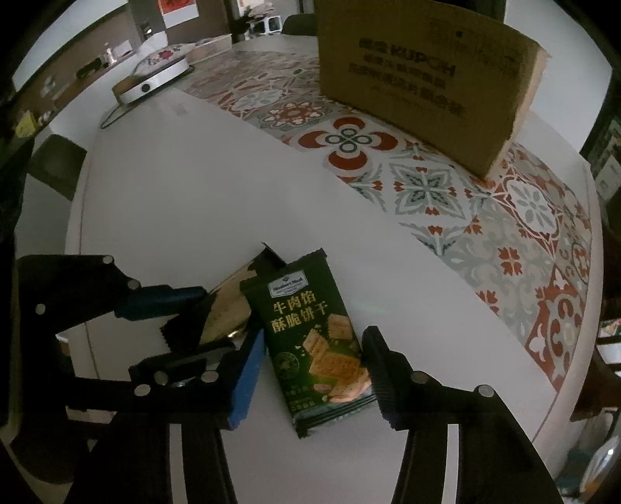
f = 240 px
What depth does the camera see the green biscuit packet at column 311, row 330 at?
4.4 inches.
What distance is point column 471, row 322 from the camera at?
4.9 inches.
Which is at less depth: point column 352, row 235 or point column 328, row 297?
Point column 328, row 297.
